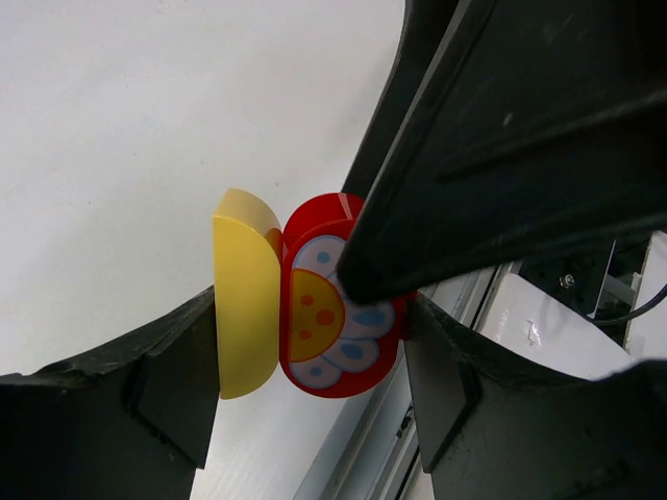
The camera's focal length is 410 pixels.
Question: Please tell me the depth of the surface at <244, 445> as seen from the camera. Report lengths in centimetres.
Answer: 26.6 cm

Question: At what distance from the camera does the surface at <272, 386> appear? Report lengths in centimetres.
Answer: 28.2 cm

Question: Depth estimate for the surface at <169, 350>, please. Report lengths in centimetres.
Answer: 9.2 cm

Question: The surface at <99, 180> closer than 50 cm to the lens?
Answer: Yes

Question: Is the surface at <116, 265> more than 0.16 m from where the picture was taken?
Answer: Yes

